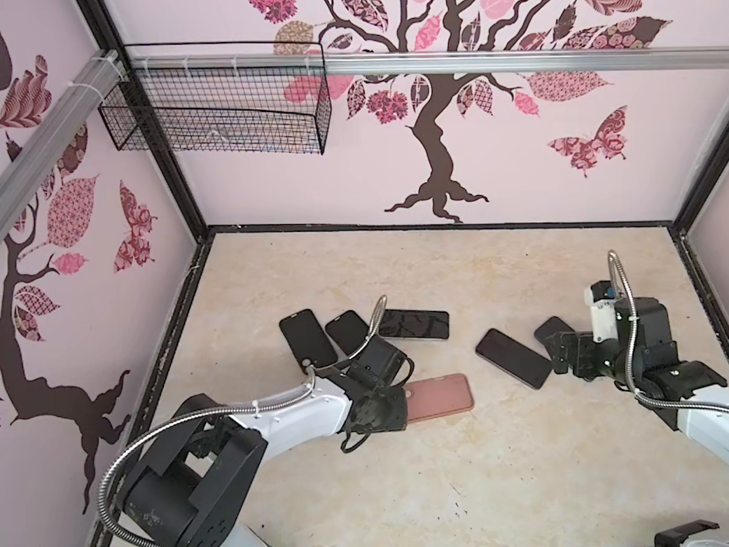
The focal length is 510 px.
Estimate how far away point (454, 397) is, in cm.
95.6
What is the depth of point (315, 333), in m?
1.044
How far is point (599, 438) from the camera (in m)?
0.912
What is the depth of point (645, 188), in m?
1.230
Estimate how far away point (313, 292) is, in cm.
111.8
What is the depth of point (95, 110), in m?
0.827
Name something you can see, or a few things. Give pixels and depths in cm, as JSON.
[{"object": "purple smartphone black screen", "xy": [517, 358], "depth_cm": 100.6}, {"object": "black wire basket", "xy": [183, 97], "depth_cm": 96.8}, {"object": "black phone", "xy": [552, 326], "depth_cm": 105.3}, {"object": "aluminium rail left diagonal", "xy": [23, 190], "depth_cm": 67.4}, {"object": "black phone case horizontal", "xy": [440, 324], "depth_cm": 106.0}, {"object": "black phone case", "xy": [311, 348], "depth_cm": 101.9}]
